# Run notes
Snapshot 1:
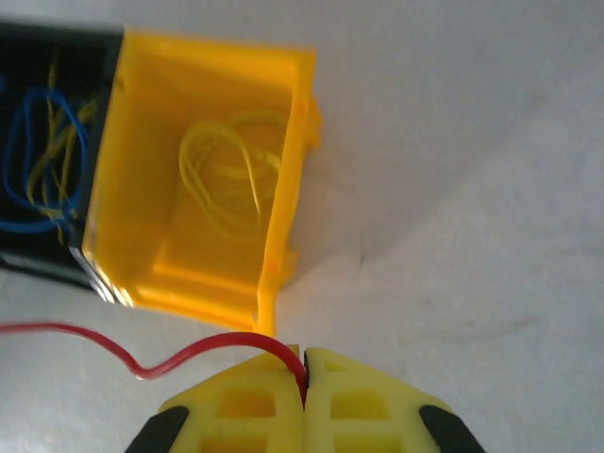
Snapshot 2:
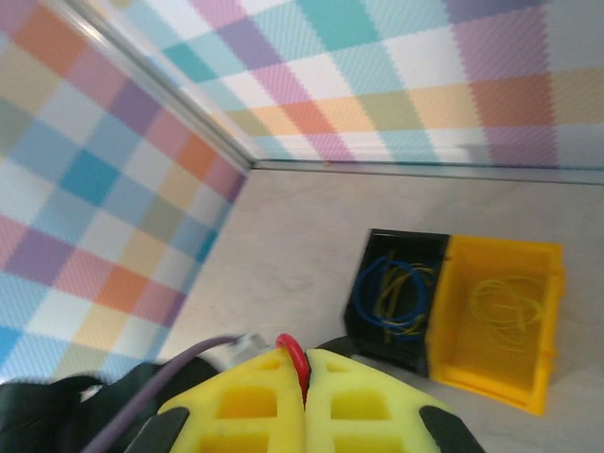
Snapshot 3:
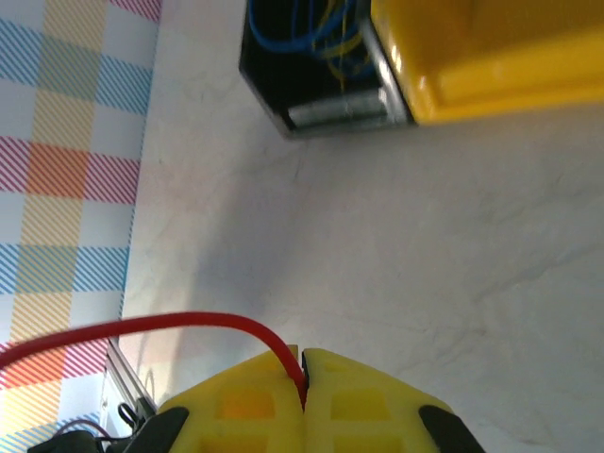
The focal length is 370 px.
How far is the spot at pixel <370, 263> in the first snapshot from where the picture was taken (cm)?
Looking through the camera, the spot at pixel <370, 263> in the first snapshot is about 27.3 centimeters away.

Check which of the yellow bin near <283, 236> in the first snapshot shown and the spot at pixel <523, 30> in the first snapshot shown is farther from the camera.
Ranking the yellow bin near <283, 236> in the first snapshot shown and the spot at pixel <523, 30> in the first snapshot shown by depth, the farther comes out as the spot at pixel <523, 30> in the first snapshot shown.

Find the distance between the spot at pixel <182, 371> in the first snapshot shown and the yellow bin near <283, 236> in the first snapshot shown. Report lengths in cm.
The estimated distance from the yellow bin near <283, 236> in the first snapshot shown to the spot at pixel <182, 371> in the first snapshot shown is 16.5 centimeters.

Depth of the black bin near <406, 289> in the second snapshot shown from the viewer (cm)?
The camera sees the black bin near <406, 289> in the second snapshot shown at a depth of 55.8 centimeters.

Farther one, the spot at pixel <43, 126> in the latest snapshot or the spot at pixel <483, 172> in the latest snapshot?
From the camera's viewpoint, the farther of the spot at pixel <43, 126> in the latest snapshot and the spot at pixel <483, 172> in the latest snapshot is the spot at pixel <43, 126> in the latest snapshot.

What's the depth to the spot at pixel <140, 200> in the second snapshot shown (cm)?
The distance from the camera to the spot at pixel <140, 200> in the second snapshot shown is 81.1 centimeters.

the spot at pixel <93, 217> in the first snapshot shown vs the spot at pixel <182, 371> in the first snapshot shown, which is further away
Of the spot at pixel <93, 217> in the first snapshot shown and the spot at pixel <182, 371> in the first snapshot shown, the camera is farther from the spot at pixel <182, 371> in the first snapshot shown.

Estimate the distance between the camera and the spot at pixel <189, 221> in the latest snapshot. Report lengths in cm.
The distance from the camera to the spot at pixel <189, 221> in the latest snapshot comes out to 49.6 centimeters.

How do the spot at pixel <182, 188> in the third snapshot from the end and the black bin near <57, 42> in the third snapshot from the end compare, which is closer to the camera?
Depth-wise, of the spot at pixel <182, 188> in the third snapshot from the end and the black bin near <57, 42> in the third snapshot from the end, the nearer is the black bin near <57, 42> in the third snapshot from the end.

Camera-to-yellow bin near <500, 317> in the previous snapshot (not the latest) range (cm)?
The yellow bin near <500, 317> in the previous snapshot (not the latest) has a depth from the camera of 46.6 centimeters.

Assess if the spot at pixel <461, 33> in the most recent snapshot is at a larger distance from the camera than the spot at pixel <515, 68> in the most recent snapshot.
yes

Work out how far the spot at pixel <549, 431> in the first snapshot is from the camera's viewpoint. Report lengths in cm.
The estimated depth of the spot at pixel <549, 431> in the first snapshot from the camera is 24.9 centimeters.

